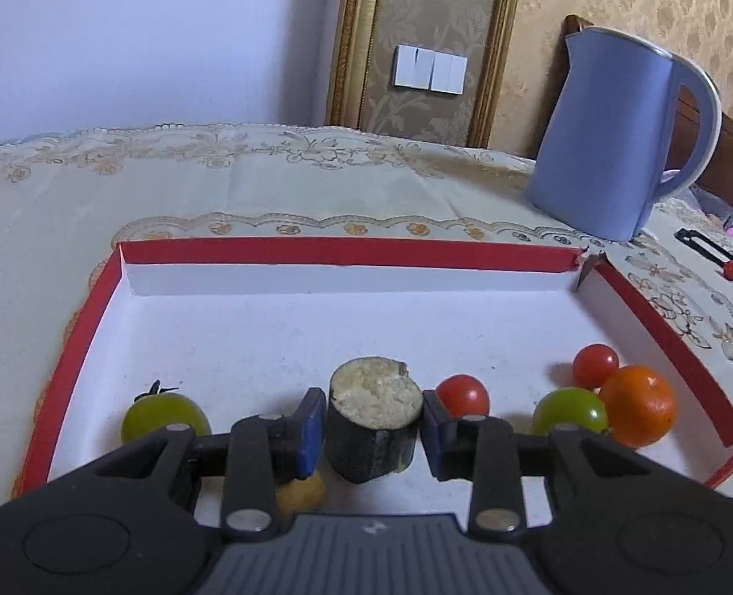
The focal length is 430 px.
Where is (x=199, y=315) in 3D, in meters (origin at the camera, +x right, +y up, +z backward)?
(-0.090, -0.010, -0.217)

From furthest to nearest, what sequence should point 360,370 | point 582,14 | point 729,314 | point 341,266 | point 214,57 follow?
point 582,14 → point 214,57 → point 729,314 → point 341,266 → point 360,370

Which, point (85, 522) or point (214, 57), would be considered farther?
point (214, 57)

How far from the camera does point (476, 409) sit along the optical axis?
16.6 centimetres

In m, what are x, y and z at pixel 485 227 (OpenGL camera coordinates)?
(0.108, 0.064, -0.374)

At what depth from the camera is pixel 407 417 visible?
0.13 m

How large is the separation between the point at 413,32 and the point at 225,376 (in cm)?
82.3

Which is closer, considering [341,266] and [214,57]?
[341,266]

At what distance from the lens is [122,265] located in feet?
0.68

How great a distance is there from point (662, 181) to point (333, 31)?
64.2 centimetres

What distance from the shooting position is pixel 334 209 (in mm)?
357

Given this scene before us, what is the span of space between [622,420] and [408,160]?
415 millimetres

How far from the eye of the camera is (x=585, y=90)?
1.217 ft

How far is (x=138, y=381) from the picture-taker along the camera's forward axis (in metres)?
0.17

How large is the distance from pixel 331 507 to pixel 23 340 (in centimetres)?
18.9

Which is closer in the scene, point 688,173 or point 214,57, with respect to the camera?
point 688,173

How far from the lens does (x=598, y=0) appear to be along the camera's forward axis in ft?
2.85

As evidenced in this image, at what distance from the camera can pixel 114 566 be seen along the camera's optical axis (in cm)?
4.4

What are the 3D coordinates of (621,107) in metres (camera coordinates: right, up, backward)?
(0.262, 0.196, -0.349)

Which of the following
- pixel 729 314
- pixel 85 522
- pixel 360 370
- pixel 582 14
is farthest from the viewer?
pixel 582 14

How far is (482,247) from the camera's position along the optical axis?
0.26 meters

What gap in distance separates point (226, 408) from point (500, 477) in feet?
0.43

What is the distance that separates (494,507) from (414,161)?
1.598 feet
